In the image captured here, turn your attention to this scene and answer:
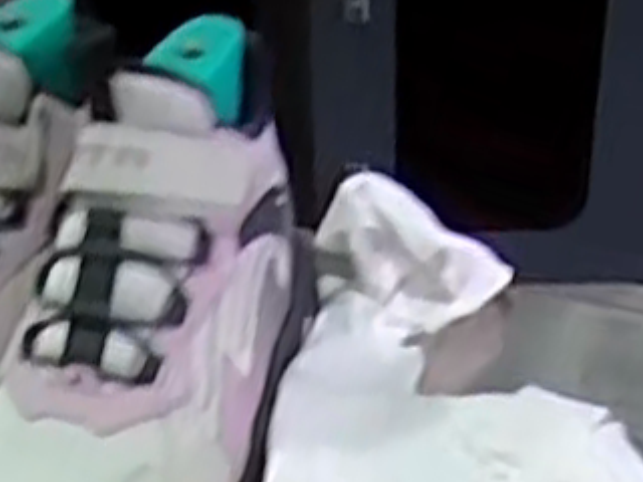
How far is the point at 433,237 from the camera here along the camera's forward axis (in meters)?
0.594

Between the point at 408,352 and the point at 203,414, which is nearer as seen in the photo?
the point at 203,414

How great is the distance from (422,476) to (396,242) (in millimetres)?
122

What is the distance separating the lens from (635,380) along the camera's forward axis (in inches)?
22.99

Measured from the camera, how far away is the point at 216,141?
0.500 m

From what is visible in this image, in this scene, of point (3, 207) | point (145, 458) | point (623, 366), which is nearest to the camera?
point (145, 458)

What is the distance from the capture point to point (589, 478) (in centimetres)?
48.9

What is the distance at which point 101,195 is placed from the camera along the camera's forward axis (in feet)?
1.599

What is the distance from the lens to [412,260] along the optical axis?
1.971ft

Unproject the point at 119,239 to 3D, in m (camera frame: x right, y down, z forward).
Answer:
(-0.069, 0.000, 0.485)

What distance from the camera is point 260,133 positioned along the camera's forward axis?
545mm

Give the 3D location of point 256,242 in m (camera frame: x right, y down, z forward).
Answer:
(-0.025, 0.001, 0.542)

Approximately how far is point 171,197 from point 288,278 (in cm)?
8.9

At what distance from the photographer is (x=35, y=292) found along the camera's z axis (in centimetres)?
50.0

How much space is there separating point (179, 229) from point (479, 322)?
0.577ft

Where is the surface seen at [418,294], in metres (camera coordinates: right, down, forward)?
(0.042, 0.023, 0.606)

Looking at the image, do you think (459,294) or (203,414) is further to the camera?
(459,294)

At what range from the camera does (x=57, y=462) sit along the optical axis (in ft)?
1.510

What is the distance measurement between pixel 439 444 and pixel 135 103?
16.4 cm

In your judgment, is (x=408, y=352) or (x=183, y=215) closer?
(x=183, y=215)

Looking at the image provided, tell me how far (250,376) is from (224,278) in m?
0.039

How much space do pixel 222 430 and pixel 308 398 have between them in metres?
0.057

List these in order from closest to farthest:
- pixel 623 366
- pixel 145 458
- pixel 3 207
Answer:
pixel 145 458 → pixel 3 207 → pixel 623 366
